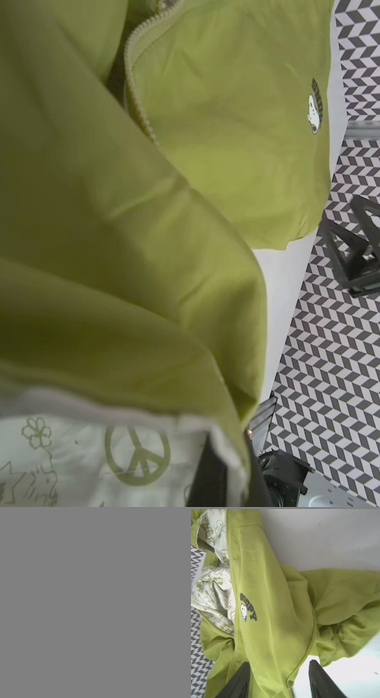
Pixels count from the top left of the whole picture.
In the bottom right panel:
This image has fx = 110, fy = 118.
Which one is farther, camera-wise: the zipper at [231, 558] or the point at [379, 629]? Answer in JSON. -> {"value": "zipper at [231, 558]"}
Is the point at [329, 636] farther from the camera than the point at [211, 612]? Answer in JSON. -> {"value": false}
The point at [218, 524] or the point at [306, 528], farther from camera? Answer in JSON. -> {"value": "point at [218, 524]"}
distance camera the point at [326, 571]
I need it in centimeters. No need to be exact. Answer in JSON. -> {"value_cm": 15}
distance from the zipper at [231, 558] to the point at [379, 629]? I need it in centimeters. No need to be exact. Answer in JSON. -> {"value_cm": 23}
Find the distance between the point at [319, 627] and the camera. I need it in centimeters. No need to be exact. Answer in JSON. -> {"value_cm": 15}
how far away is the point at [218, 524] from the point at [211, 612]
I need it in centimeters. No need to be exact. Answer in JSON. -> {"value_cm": 19}
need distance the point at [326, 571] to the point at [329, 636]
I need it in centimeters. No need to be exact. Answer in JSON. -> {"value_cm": 8}
